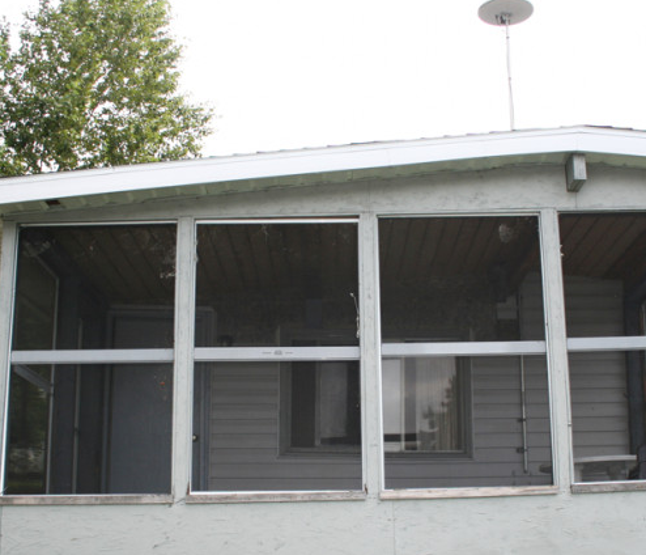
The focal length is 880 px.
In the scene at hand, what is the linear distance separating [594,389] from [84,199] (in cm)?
369

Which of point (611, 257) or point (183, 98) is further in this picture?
point (611, 257)

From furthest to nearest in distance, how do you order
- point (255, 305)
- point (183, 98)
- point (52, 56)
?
point (255, 305) → point (52, 56) → point (183, 98)

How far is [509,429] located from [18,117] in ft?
12.5

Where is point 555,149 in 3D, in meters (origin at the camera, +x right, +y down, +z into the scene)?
(1.09, -0.59, 4.17)

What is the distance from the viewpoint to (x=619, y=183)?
13.9 ft

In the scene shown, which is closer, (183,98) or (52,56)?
(183,98)

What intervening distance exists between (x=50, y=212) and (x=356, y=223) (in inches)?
60.2

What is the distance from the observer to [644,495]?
391cm

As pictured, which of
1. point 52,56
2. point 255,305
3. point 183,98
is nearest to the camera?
point 183,98

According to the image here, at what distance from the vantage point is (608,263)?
5.37 meters

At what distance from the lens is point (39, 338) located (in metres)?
4.77

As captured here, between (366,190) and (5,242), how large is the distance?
183cm

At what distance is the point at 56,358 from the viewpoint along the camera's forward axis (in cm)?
438

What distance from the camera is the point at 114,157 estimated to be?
525 centimetres

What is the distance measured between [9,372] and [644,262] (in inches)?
140

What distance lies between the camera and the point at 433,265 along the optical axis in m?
5.36

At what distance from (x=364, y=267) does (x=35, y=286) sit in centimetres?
175

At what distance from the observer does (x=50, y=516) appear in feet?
13.7

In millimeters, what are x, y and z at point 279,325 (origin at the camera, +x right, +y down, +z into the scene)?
(-271, 298, 5466)

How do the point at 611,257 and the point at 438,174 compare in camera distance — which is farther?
the point at 611,257

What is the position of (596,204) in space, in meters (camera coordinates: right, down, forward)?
(1.34, -0.35, 4.35)

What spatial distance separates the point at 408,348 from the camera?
4329mm
